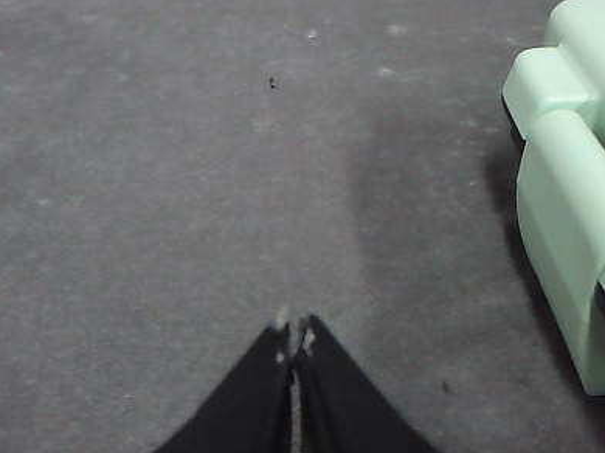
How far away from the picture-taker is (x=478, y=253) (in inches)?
12.45

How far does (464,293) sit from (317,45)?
261 millimetres

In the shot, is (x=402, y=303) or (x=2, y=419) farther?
(x=402, y=303)

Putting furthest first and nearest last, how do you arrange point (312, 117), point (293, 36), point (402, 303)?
point (293, 36) → point (312, 117) → point (402, 303)

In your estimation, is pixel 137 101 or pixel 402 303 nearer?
pixel 402 303

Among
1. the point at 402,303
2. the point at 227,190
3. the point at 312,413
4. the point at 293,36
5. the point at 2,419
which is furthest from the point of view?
the point at 293,36

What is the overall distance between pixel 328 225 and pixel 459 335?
0.086m

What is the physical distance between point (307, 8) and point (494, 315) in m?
0.349

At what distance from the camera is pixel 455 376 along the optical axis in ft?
0.865

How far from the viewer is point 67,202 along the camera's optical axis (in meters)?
0.357

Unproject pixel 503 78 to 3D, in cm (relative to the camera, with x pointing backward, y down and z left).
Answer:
(-44.8, -9.5, -12.9)

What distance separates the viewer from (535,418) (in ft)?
0.817

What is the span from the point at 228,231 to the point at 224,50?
0.687 ft

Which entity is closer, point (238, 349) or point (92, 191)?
point (238, 349)

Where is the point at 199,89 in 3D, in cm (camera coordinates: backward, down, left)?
(-45.0, -8.9, 6.7)

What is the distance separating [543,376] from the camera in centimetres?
26.3

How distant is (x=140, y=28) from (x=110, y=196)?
0.224m

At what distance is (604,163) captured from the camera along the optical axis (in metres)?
0.239

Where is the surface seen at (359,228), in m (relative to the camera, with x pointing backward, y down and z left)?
(-0.333, 0.001, -0.027)

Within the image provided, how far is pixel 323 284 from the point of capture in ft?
0.999

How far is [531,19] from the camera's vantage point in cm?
52.1

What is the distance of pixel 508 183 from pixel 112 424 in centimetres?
22.0

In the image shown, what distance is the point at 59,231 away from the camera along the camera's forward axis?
338mm
